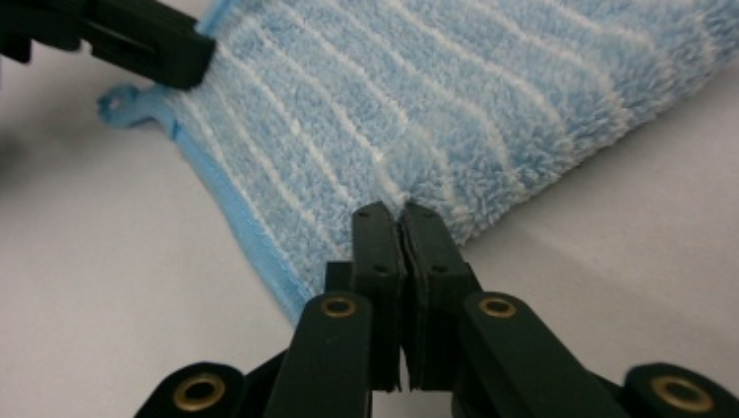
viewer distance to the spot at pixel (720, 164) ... 117 millimetres
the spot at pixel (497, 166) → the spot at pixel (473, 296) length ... 47 millimetres
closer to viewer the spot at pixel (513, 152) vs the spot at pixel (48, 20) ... the spot at pixel (513, 152)
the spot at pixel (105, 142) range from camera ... 214 millimetres
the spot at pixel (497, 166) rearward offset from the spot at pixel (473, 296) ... 38 millimetres
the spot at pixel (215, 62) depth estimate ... 195 millimetres
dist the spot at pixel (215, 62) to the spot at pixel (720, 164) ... 191 millimetres
